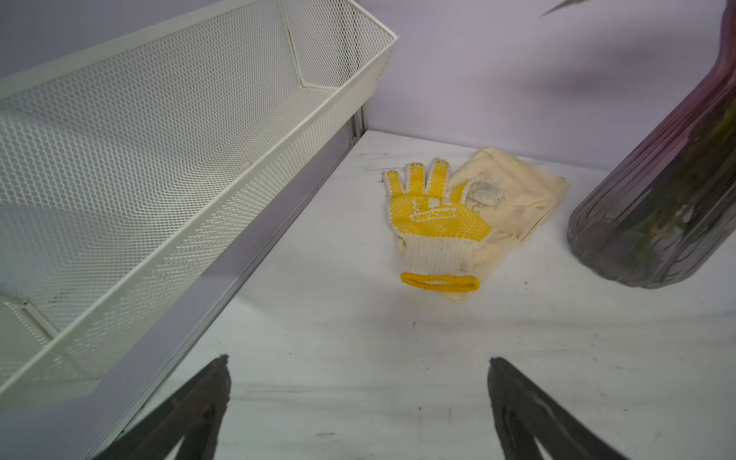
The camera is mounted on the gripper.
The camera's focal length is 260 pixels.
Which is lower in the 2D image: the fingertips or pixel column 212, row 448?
Pixel column 212, row 448 is lower in the 2D image.
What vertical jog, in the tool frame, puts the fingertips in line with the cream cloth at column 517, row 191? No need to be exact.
The up/down move of the end effector in its own frame that lines it up with the cream cloth at column 517, row 191 is 3 cm down.
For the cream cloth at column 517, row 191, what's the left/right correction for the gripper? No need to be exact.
To be in line with the cream cloth at column 517, row 191, the fingertips should slide 21 cm to the right.
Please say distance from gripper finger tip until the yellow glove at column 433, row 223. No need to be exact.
Straight-line range from the fingertips to the yellow glove at column 433, row 223: 23 cm.
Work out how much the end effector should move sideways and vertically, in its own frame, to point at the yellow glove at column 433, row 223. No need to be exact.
Aligning the claw with the yellow glove at column 433, row 223 in the gripper's own frame takes 9 cm to the right and 5 cm down.
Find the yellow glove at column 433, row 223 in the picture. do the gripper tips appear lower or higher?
In the picture, the gripper tips appear lower than the yellow glove at column 433, row 223.
